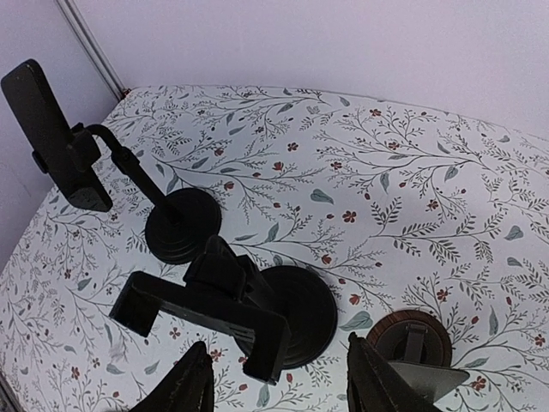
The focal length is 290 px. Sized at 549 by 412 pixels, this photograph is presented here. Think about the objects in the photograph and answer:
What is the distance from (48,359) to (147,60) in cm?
62.4

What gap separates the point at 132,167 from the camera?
27.5cm

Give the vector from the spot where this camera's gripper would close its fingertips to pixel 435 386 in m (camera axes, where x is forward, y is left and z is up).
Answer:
(0.076, -0.120, -0.086)

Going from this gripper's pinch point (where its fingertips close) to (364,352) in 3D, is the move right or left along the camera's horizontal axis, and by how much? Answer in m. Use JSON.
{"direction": "right", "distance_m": 0.026}

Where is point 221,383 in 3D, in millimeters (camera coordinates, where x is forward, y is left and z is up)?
(264, 56, -187)

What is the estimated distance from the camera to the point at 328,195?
1.192 ft

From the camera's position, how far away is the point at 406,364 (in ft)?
0.507

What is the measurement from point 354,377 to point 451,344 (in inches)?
8.86

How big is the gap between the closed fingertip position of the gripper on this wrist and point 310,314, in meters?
0.191

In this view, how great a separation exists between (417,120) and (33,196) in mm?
823

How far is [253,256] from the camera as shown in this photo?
33.9 centimetres

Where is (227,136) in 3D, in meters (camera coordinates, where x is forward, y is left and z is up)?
(0.465, 0.078, 0.110)

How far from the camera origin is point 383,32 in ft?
1.134

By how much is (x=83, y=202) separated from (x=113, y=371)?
21.8cm

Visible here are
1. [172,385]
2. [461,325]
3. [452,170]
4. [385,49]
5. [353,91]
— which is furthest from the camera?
[353,91]

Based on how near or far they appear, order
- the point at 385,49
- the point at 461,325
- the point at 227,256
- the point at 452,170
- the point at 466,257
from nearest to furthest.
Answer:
the point at 227,256, the point at 461,325, the point at 466,257, the point at 452,170, the point at 385,49

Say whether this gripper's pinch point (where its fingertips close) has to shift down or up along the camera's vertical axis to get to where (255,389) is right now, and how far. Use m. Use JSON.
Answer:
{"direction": "down", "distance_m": 0.134}

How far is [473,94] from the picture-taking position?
353mm

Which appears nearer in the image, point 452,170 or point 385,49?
point 452,170

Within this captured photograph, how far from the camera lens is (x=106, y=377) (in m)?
0.282

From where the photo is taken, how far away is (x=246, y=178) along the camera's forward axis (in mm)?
408

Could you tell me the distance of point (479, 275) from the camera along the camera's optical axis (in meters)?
0.263

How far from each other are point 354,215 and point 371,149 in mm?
110

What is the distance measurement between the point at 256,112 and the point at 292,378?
1.323 ft

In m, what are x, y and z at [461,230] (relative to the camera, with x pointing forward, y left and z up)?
(0.297, -0.219, -0.031)

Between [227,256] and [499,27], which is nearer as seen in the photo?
[227,256]

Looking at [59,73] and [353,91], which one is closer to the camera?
[353,91]
